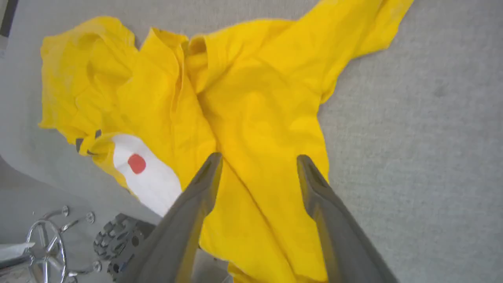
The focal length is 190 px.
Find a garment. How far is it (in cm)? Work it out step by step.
Pixel: (255, 110)
Opposite edges: (226, 28), (226, 260)
Apparent size = 260 − 28 = 232 px
Actual size ≈ 17.1 cm
Depth = focal length × actual size / apparent size = 190 × 17.1 / 232 = 14.0 cm
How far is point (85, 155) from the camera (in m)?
0.218
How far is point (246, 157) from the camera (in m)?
0.154
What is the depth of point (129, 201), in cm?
21.9
